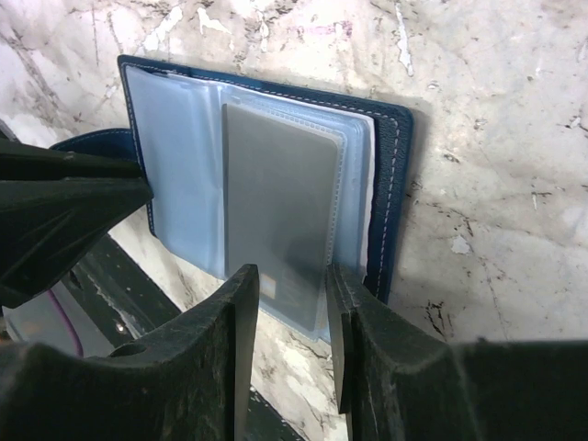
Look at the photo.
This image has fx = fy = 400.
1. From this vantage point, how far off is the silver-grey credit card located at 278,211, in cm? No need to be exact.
16
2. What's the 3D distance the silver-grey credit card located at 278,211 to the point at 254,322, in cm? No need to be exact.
4
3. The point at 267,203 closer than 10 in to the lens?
Yep.
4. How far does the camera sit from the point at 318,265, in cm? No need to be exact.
15
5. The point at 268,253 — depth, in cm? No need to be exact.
17
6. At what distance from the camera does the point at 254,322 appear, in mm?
137
